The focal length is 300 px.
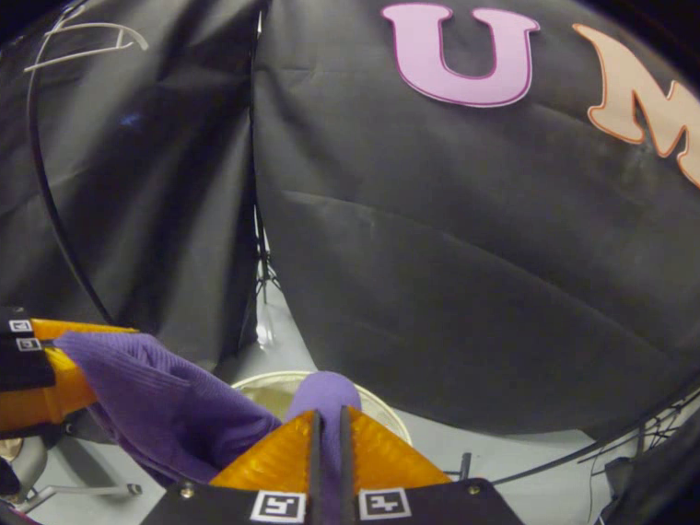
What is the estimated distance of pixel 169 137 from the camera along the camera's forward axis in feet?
1.469

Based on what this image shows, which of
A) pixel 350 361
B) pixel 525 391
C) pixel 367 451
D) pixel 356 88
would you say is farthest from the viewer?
pixel 350 361

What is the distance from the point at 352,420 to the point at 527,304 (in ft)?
1.620

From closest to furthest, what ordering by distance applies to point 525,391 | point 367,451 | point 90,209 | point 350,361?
point 367,451, point 90,209, point 525,391, point 350,361

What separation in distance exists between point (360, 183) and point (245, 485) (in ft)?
1.856

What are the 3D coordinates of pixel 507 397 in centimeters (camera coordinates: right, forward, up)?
(39.8, 57.5, -36.0)

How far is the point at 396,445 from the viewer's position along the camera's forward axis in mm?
95

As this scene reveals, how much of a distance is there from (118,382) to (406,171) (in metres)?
0.534

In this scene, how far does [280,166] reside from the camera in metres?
0.611

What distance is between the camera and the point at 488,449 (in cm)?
64.0

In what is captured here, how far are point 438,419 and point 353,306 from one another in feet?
1.554

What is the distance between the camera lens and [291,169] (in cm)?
61.1

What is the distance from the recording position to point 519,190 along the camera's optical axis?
420 millimetres

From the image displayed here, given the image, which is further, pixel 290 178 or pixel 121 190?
pixel 290 178

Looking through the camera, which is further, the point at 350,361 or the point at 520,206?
the point at 350,361

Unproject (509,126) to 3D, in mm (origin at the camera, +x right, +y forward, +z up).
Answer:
(264, 382, 260)

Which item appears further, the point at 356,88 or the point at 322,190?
the point at 322,190

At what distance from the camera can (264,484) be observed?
2.67 inches

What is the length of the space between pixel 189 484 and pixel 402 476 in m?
0.072

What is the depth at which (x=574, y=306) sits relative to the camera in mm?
428

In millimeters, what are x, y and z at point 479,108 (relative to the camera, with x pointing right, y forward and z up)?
(220, 394, 299)

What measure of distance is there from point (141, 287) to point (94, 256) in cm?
15.5

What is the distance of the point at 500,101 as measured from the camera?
36.7 centimetres
